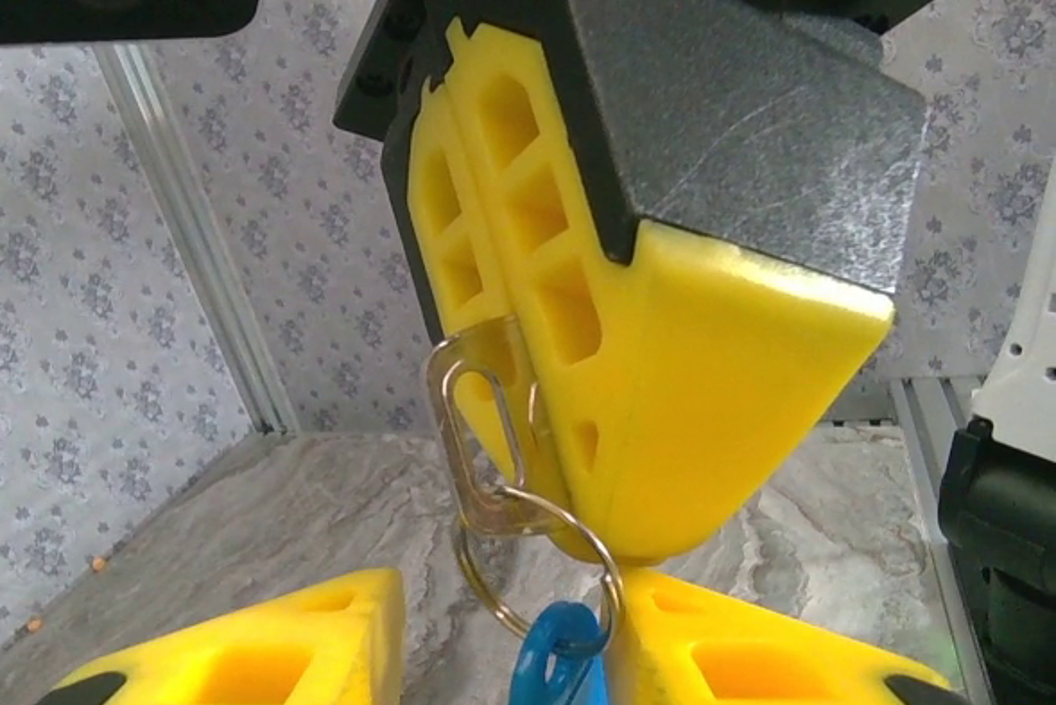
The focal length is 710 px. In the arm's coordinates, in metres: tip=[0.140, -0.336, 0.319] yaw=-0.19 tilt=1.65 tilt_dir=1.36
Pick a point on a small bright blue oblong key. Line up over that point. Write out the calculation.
Small bright blue oblong key: at (558, 696)
Where the gripper would land: (500, 606)
Offset right in the image ≈ 0.005 m
Offset up in the image ≈ -0.011 m
Image right, in the arm's axes = (cos(yaw), sin(yaw)) = (cos(-0.19), sin(-0.19)) = (0.982, -0.189)
Image up, in the arm's axes = (-sin(yaw), cos(yaw)) = (0.189, 0.982)
Move = offset right × image right + offset up × image up = 0.005 × (0.982, -0.189) + (-0.011) × (0.189, 0.982) = (0.003, -0.012) m
Goal = tip + move = (0.140, -0.336) + (0.003, -0.012) = (0.143, -0.348) m
Length of the move = √(0.003² + (-0.012)²) = 0.012 m
Already lined up (within 0.02 m)? 0.012 < 0.02, so yes
